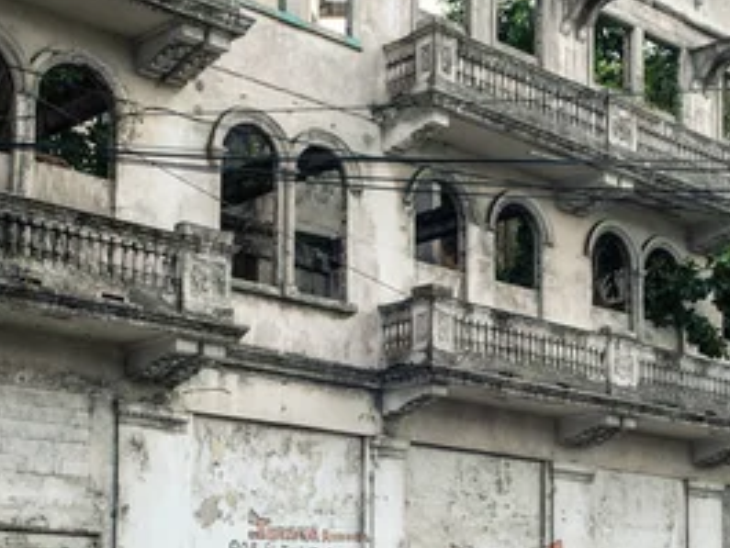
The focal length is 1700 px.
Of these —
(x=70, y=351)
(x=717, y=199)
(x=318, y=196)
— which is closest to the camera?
(x=70, y=351)

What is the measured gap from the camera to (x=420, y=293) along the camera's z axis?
23.2 metres

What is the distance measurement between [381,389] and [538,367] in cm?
250

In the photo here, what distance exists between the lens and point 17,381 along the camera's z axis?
19385 mm

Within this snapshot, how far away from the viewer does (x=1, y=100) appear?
2001 centimetres

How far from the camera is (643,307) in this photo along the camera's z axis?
92.8 feet

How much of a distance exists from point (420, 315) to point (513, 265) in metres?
3.72

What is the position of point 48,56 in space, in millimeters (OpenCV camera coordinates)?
(-3723, -2560, 20219)

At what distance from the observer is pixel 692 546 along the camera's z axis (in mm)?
28064

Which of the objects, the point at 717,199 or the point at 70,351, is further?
the point at 717,199

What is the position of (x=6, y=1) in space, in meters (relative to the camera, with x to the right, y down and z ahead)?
(-4.13, -3.15, 19.89)

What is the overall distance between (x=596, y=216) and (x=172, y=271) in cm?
961

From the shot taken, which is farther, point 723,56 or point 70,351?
point 723,56

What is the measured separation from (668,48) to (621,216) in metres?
4.22

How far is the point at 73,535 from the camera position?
19.6m

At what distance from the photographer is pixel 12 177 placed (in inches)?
772

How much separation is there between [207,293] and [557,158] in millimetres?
7419

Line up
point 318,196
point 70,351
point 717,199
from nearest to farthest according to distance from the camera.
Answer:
point 70,351 → point 318,196 → point 717,199

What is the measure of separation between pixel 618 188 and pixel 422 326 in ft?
16.6

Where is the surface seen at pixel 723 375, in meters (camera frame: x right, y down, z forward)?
(5.93, 1.69, 27.80)

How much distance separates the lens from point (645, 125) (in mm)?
27342

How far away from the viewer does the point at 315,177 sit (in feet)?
76.9

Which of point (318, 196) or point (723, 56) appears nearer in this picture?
point (318, 196)
